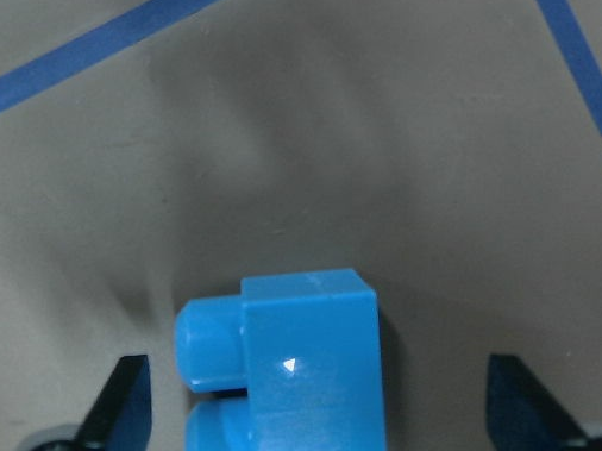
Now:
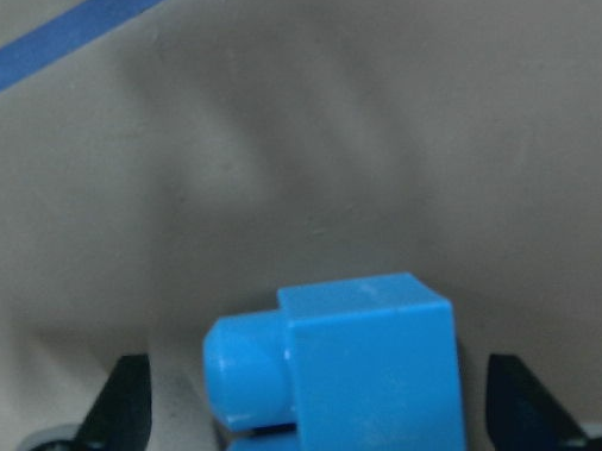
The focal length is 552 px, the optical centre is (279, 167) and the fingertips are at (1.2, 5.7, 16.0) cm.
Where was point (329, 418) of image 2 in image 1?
[272, 384]
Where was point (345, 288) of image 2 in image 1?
[297, 279]
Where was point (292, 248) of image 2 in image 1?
[257, 243]
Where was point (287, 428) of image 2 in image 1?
[240, 393]
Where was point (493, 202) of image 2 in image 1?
[426, 212]
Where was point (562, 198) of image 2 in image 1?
[485, 211]
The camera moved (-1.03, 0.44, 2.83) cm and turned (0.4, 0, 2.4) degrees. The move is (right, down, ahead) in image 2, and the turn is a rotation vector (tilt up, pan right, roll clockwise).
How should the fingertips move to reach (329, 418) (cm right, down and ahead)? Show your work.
In image 1: (272, 384)
Lens distortion: small
Corrected for the turn = (272, 384) rotated by (-0.4, 0, -2.4) degrees = (281, 389)
Parallax in x = 281 − 329 = -48 px
Pixels from centre = 281 − 279 = 2 px
Depth = (focal length × move right − pixels from centre × move ahead) ÷ parallax = (552 × (-1.03) − 2 × 2.83) ÷ (-48) = (-568.56 − 5.66) ÷ (-48) = -574.22 ÷ (-48) = 12.0 cm
Right of the camera = (x − centre x) × depth ÷ focal length = (329 − 279) × 12.0 ÷ 552 = 1.1 cm
Down from the camera = (y − centre y) × depth ÷ focal length = (418 − 167) × 12.0 ÷ 552 = 5.5 cm
From the fingertips = (right, down, depth) − fingertips = (1.1, 5.5, 12.0) − (1.2, 5.7, 16.0) = (-0.1, -0.2, -4.0) cm
Would closing now pinch that exact spot? maybe
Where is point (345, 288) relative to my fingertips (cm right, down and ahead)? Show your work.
In image 1: (297, 279)
Lens distortion: small
Corrected for the turn = (297, 279) rotated by (-0.4, 0, -2.4) degrees = (302, 282)
Parallax in x = 302 − 345 = -43 px
Pixels from centre = 302 − 279 = 23 px
Depth = (focal length × move right − pixels from centre × move ahead) ÷ parallax = (552 × (-1.03) − 23 × 2.83) ÷ (-43) = (-568.56 − 65.09) ÷ (-43) = -633.65 ÷ (-43) = 14.7 cm
Right of the camera = (x − centre x) × depth ÷ focal length = (345 − 279) × 14.7 ÷ 552 = 1.8 cm
Down from the camera = (y − centre y) × depth ÷ focal length = (288 − 167) × 14.7 ÷ 552 = 3.2 cm
From the fingertips = (right, down, depth) − fingertips = (1.8, 3.2, 14.7) − (1.2, 5.7, 16.0) = (0.6, -2.5, -1.3) cm
Would closing now pinch that exact spot? no
